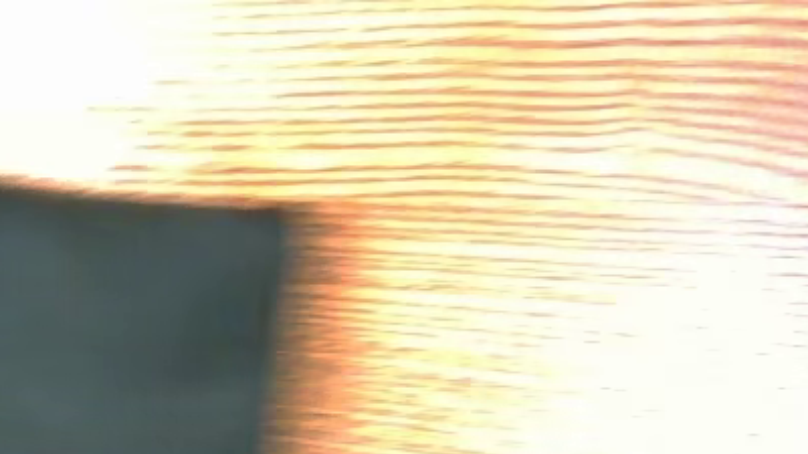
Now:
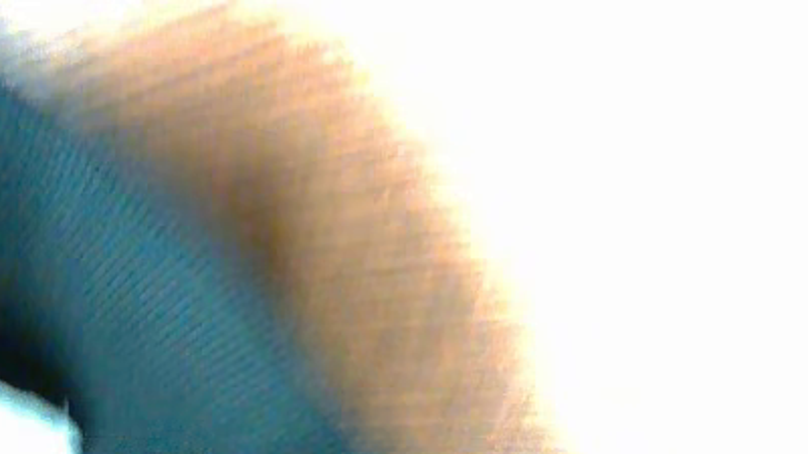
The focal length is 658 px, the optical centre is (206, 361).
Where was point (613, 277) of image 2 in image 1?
[521, 365]
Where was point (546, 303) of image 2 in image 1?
[485, 371]
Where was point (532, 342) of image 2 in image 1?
[473, 390]
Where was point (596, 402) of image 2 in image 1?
[498, 427]
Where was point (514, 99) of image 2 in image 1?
[496, 260]
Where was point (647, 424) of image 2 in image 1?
[519, 442]
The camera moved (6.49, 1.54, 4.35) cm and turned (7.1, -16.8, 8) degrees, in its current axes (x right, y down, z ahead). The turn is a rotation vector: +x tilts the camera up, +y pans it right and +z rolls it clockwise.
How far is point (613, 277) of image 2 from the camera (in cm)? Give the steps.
Match in image 1: (521, 365)
Lens distortion: small
Corrected for the turn = (521, 365) rotated by (-7.1, 16.8, -8) degrees = (811, 388)
Disparity in x = 811 − 613 = 198 px
Pixels from centre = 811 − 206 = 605 px
Depth = (focal length × move right − pixels from centre × move ahead) ÷ disparity = (658 × 6.49 − 605 × 4.35) ÷ 198 = (4270.42 − 2631.75) ÷ 198 = 1638.67 ÷ 198 = 8.3 cm
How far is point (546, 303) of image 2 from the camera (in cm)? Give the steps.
Match in image 1: (485, 371)
Lens distortion: small
Corrected for the turn = (485, 371) rotated by (-7.1, 16.8, -8) degrees = (761, 401)
Disparity in x = 761 − 546 = 215 px
Pixels from centre = 761 − 206 = 555 px
Depth = (focal length × move right − pixels from centre × move ahead) ÷ disparity = (658 × 6.49 − 555 × 4.35) ÷ 215 = (4270.42 − 2414.25) ÷ 215 = 1856.17 ÷ 215 = 8.6 cm
